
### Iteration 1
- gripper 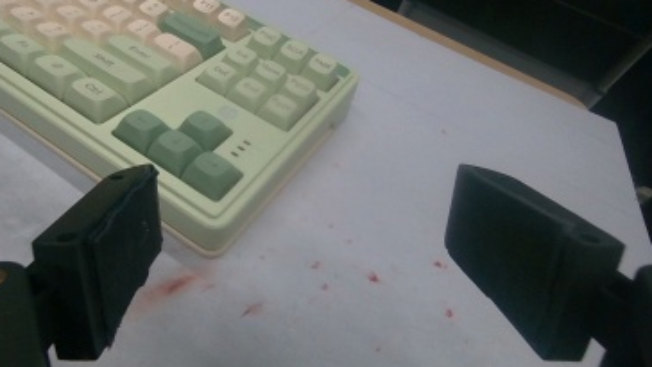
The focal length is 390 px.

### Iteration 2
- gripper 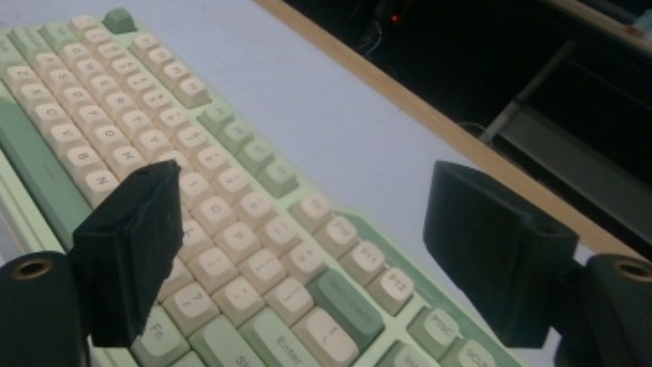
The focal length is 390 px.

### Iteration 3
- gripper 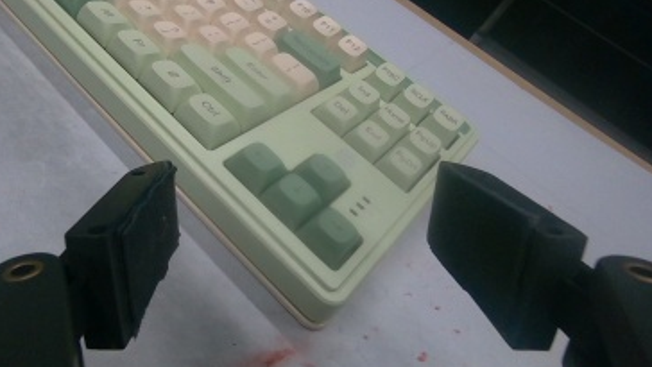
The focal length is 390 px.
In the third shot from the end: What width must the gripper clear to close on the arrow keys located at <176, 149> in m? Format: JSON {"answer_m": 0.017}
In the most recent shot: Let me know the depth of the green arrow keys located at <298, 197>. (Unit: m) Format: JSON {"answer_m": 0.140}
